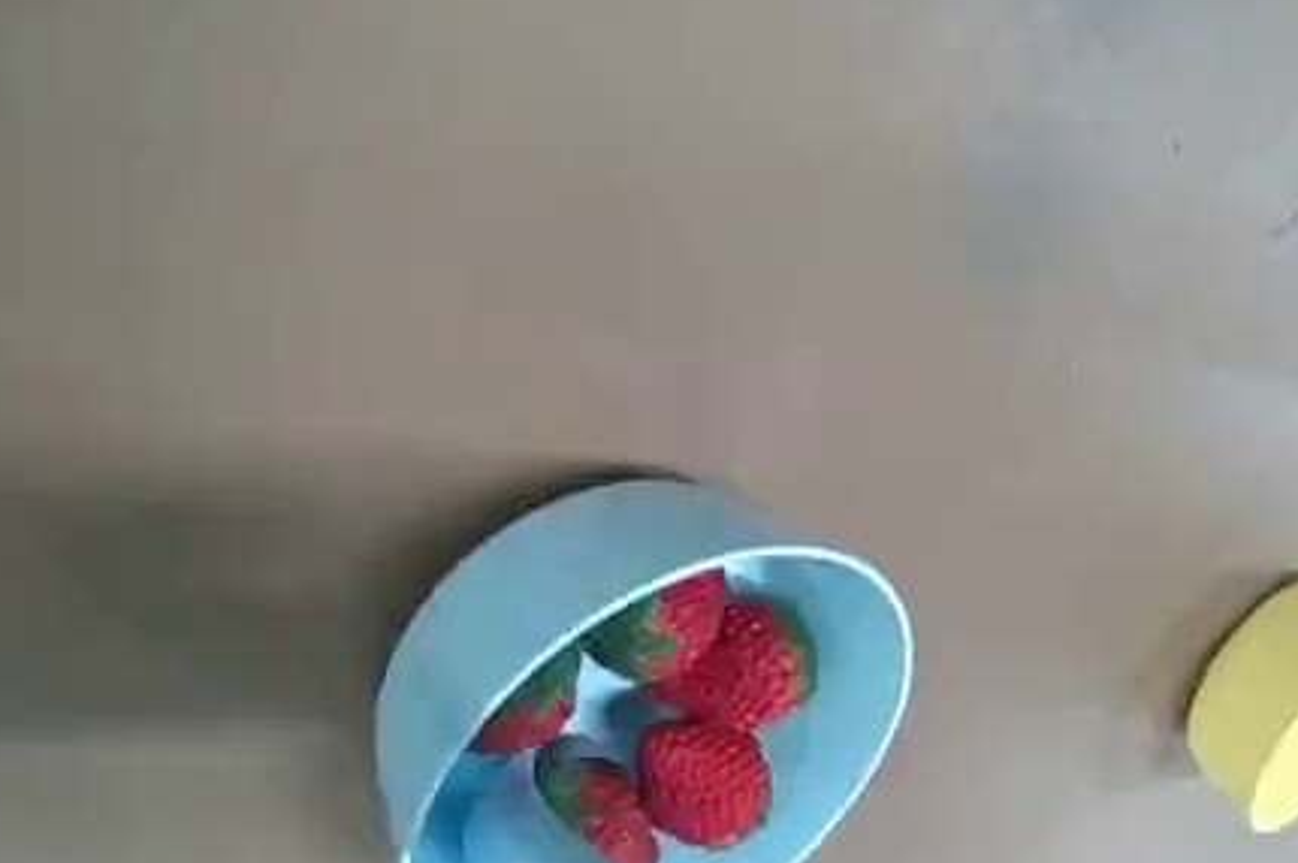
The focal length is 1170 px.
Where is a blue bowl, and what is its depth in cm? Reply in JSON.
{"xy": [575, 562], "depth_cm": 20.7}
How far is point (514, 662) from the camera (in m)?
0.193
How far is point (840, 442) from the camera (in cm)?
28.3
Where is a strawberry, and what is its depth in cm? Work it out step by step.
Pixel: (707, 780)
Edges: (641, 784), (768, 784)
Apparent size = 768 - 641 = 127 px
Physical size ≈ 2.8 cm
Distance = focal length · physical size / apparent size = 1170 · 2.8 / 127 = 25.8 cm
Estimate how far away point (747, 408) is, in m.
0.258
